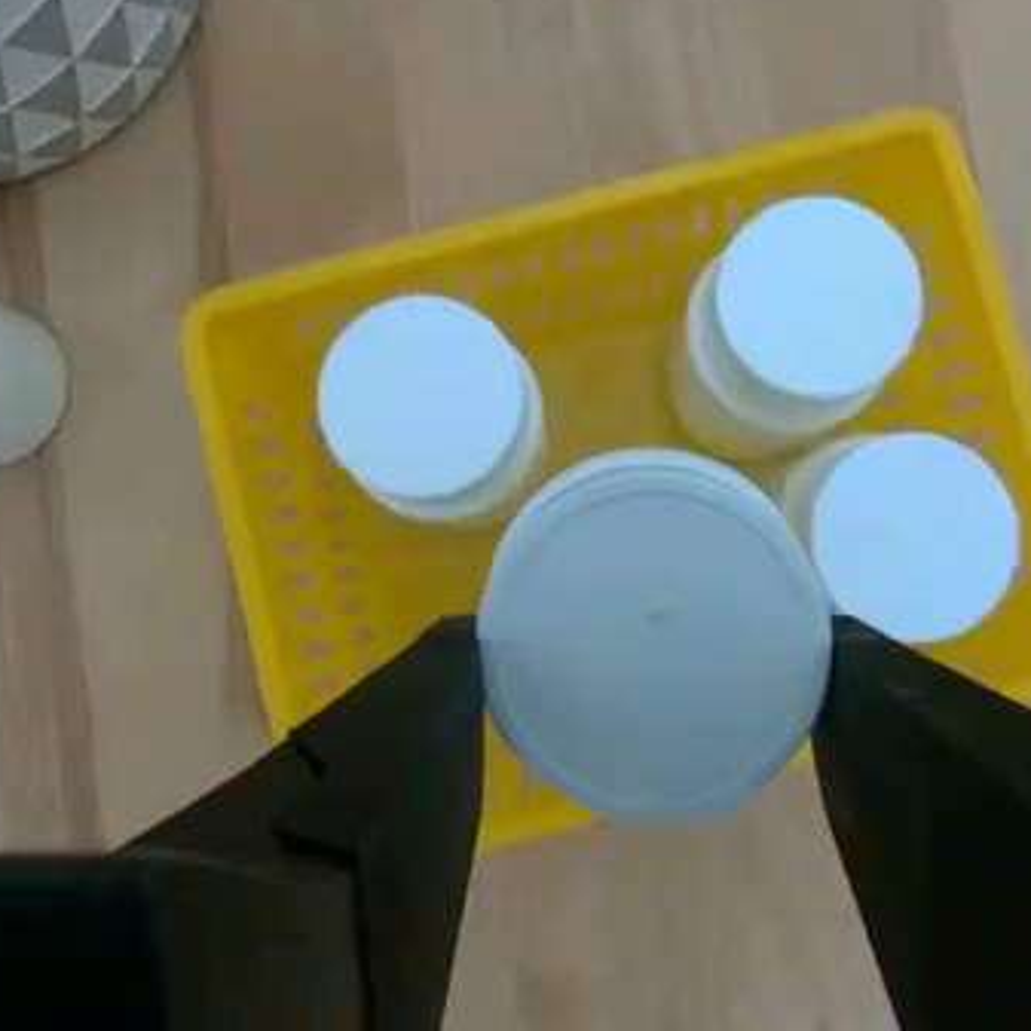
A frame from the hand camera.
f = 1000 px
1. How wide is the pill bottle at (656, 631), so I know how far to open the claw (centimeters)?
3.4 cm.
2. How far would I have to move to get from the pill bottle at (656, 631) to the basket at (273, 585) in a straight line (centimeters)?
10.8 cm.
